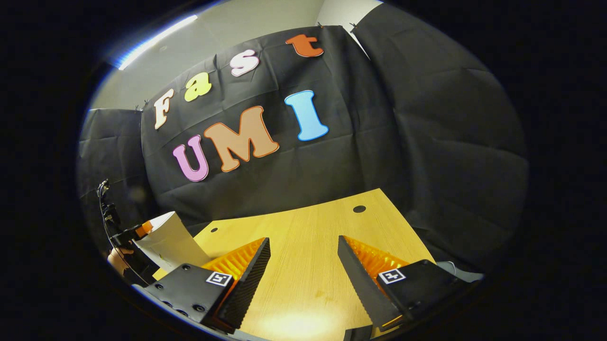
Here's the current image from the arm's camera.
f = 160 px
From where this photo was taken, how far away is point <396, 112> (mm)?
Roughly 703 mm.
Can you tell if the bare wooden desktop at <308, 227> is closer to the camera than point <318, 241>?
No
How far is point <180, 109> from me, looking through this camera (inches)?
It's roughly 29.4 in from the lens.
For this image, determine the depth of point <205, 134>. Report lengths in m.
0.808 m from the camera.
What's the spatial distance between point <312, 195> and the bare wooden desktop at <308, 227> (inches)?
roughly 11.7 in
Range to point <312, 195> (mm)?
Close to 902 mm.
